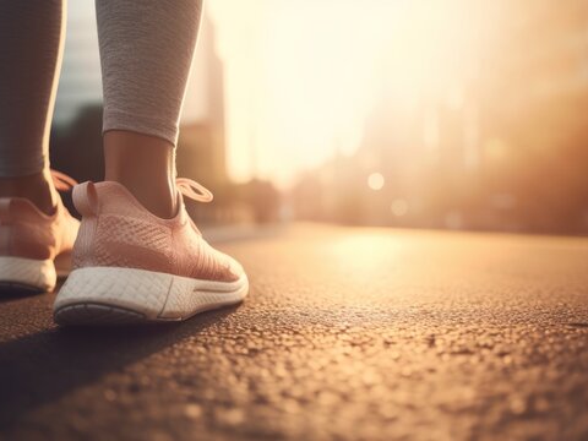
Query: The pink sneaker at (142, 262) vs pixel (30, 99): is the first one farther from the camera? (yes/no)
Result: No
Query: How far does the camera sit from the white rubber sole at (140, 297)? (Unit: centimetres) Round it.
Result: I'd estimate 63cm.
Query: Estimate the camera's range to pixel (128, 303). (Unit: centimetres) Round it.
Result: Its depth is about 62cm.
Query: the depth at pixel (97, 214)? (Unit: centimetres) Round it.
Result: Depth: 68cm.
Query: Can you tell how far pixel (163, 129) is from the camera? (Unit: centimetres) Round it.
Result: It's roughly 72cm from the lens.
